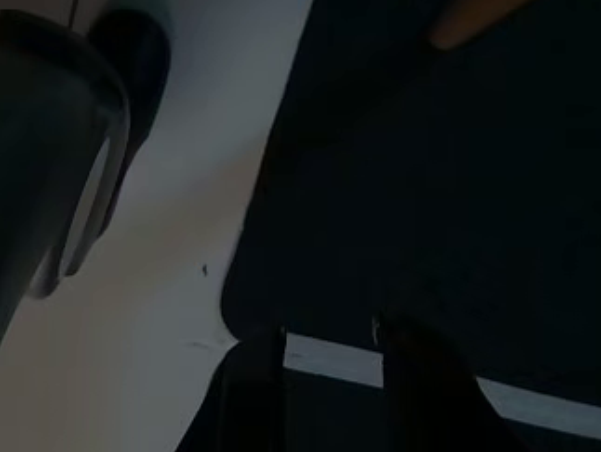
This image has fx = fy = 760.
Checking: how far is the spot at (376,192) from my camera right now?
It's 58.1 centimeters away.
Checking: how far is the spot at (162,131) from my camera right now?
It's 55.6 centimeters away.
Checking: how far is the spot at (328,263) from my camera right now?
It's 59.7 centimeters away.
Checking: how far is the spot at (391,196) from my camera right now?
It's 58.2 centimeters away.
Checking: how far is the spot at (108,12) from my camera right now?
It's 52.5 centimeters away.
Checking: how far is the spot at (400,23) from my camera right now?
It's 53.7 centimeters away.
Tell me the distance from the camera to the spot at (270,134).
I'd say 56.1 centimeters.
